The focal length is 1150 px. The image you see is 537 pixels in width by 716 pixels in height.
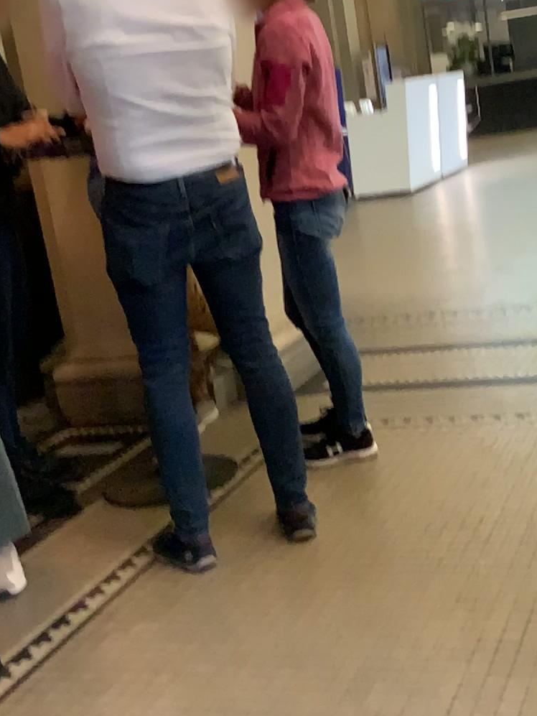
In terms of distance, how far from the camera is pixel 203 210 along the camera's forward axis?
2.87m

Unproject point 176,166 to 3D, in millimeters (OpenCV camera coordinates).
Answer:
(-224, -467, 2820)

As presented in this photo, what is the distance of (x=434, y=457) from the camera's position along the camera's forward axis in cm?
349

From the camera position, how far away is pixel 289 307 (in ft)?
11.7

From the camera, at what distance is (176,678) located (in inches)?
95.8

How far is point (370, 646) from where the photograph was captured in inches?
95.4

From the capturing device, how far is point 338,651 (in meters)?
2.43

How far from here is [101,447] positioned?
4115mm

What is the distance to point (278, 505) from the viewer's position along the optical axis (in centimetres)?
306

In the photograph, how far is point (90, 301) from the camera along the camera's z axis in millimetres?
4674

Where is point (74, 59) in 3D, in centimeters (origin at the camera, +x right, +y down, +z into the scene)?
(-46, -71, 276)
